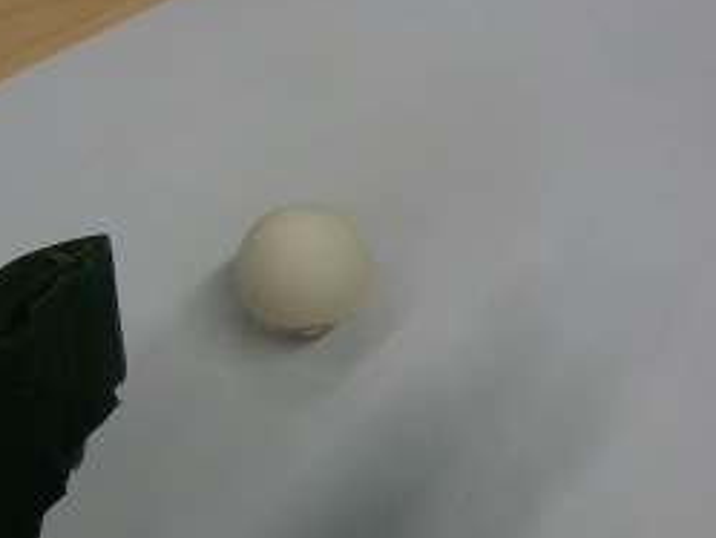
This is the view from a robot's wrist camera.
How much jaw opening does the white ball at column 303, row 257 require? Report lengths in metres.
0.038 metres
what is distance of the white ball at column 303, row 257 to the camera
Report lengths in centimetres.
17.6 centimetres
